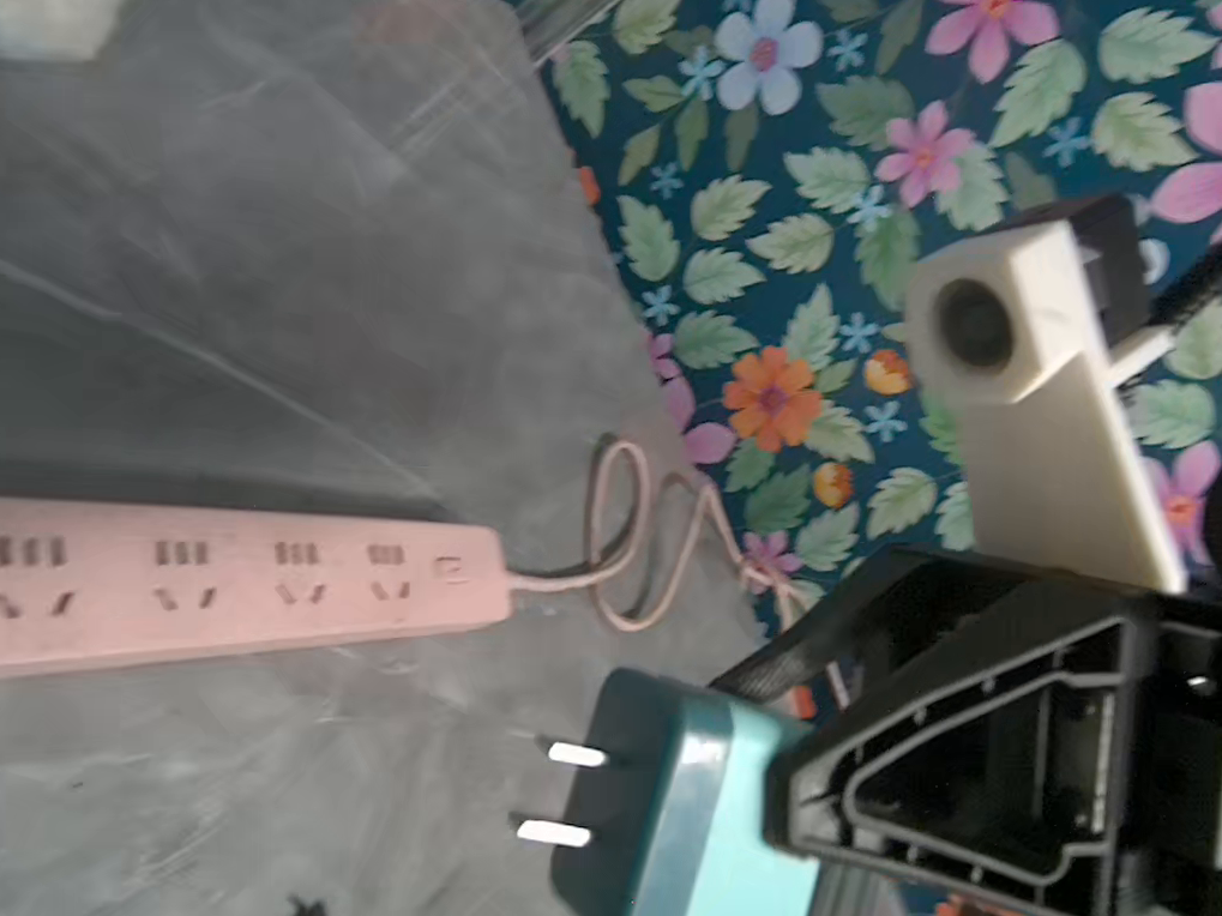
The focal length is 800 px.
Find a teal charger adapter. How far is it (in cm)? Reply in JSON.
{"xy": [676, 886], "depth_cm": 12.5}
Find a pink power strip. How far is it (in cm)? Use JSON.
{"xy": [5, 586], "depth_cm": 21.6}
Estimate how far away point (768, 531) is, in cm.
74.9
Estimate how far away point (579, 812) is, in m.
0.133
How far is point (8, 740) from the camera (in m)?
0.230
